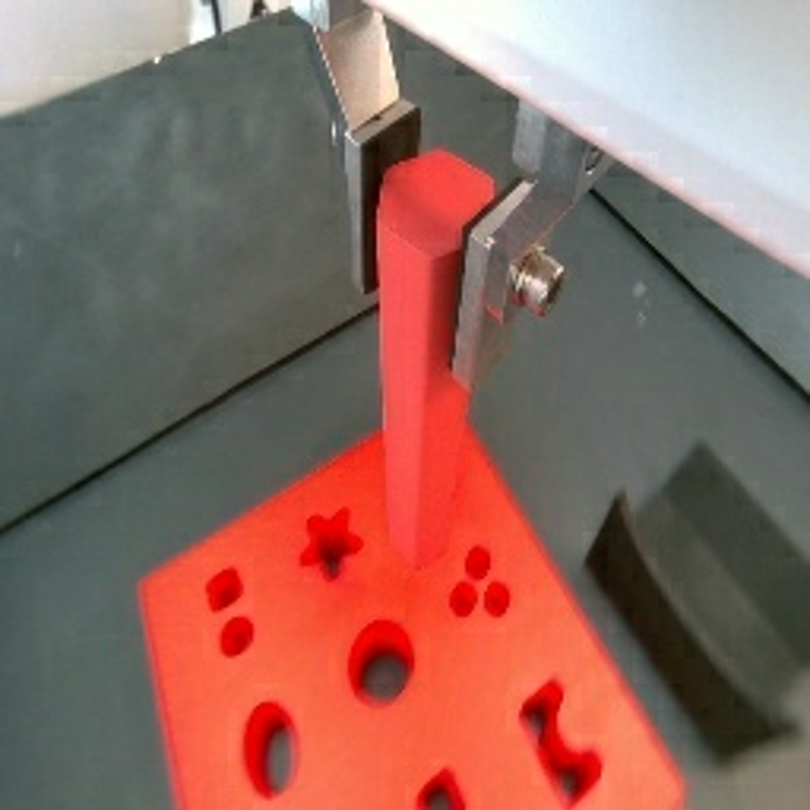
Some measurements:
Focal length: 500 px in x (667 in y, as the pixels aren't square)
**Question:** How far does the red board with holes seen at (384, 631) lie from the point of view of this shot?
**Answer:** 30.6 centimeters.

